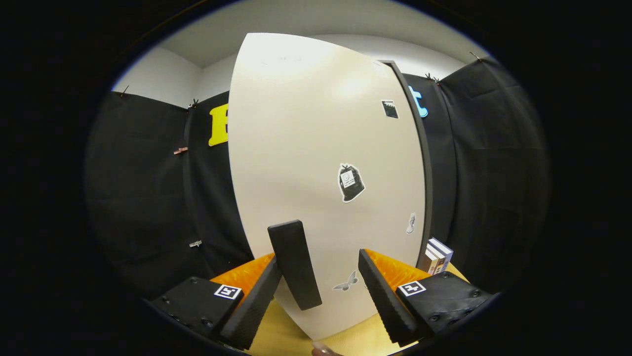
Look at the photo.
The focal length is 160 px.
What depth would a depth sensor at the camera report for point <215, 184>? 789 millimetres
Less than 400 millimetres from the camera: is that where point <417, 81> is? no
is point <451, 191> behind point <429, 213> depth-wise yes
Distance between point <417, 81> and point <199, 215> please 1715 millimetres
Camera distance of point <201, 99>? 778 millimetres
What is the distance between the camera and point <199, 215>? 780 millimetres
